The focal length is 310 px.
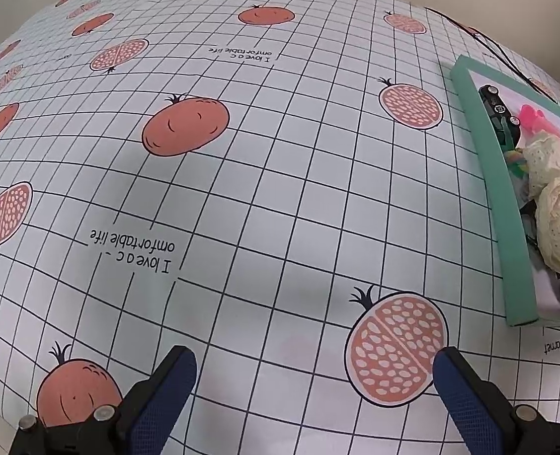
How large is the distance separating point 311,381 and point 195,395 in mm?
62

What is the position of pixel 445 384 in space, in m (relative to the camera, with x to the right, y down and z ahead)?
(0.056, 0.053, 0.083)

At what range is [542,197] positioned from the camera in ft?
0.512

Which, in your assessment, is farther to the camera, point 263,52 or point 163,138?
point 263,52

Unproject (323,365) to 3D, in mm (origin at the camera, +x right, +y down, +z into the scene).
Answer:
(22, 72, 146)

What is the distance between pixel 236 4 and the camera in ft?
1.098

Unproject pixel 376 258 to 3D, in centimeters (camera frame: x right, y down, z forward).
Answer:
(5.8, 1.8, 17.5)

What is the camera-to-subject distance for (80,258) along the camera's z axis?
17.0 cm

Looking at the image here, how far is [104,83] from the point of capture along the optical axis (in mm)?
254

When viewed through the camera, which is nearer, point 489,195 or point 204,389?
point 204,389

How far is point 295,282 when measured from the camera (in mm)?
167

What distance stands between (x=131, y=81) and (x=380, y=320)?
300 millimetres

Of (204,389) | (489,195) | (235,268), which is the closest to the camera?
(204,389)

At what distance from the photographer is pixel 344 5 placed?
0.346 m

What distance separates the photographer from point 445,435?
0.125 meters

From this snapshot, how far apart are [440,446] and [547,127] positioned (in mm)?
317

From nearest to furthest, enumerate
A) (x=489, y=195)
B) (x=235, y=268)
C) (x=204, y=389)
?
(x=204, y=389)
(x=235, y=268)
(x=489, y=195)

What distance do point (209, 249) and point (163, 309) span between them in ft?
0.144

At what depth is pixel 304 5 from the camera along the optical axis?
33.7cm

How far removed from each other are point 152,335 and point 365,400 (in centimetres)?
12.1

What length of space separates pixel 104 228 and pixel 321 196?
0.477 feet

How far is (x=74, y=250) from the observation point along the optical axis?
0.564 ft
